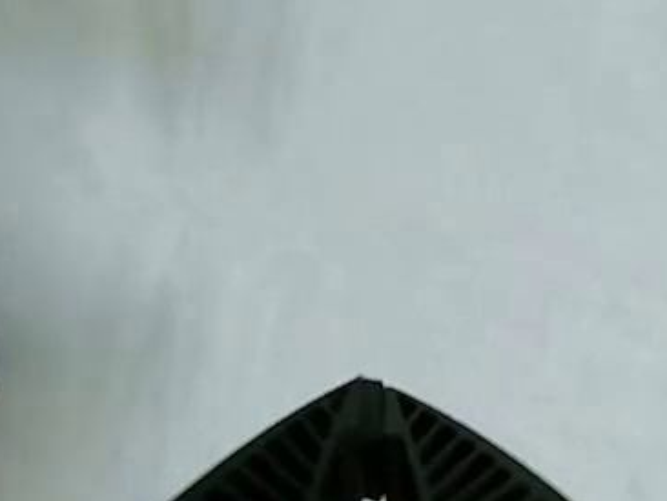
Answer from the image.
Does the spot at pixel (549, 146) lie beyond 100 mm of the camera?
yes
Along the viewing direction, how far away is the spot at pixel (225, 270), in mm?
181 mm
Report the depth value at the spot at pixel (365, 285). [mm]
179 mm
What is the depth value of the spot at pixel (135, 368), in mm?
192 mm
How far off is the spot at pixel (22, 190) from whoever took this picture, in mm?
177 mm
The spot at pixel (168, 206) and the spot at pixel (225, 270): distance, in mm?
18 mm
